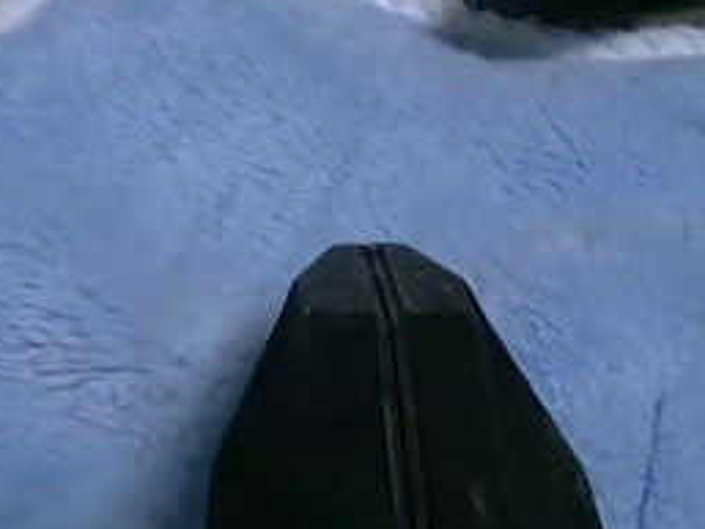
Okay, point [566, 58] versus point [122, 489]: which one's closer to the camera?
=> point [122, 489]
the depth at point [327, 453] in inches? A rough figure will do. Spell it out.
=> four inches
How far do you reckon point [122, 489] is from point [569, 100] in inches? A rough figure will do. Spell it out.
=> three inches
